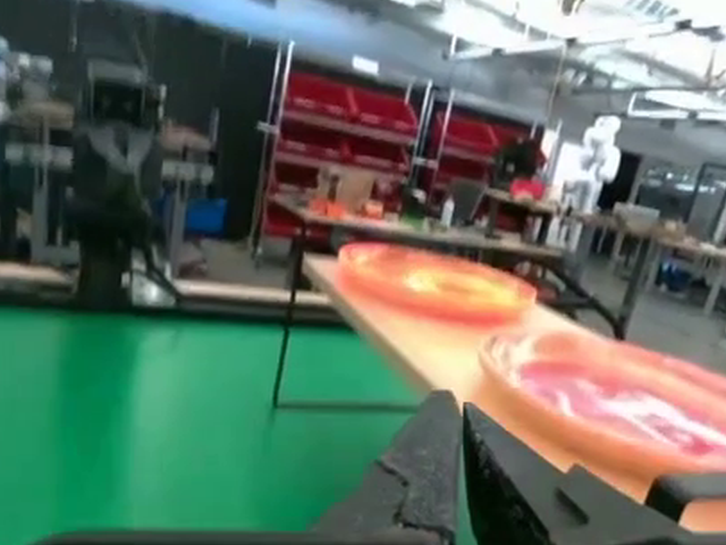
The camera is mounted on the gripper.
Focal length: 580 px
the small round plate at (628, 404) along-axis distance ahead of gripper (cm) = 14
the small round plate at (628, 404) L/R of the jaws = right
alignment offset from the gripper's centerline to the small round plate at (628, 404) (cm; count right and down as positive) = 10, 8
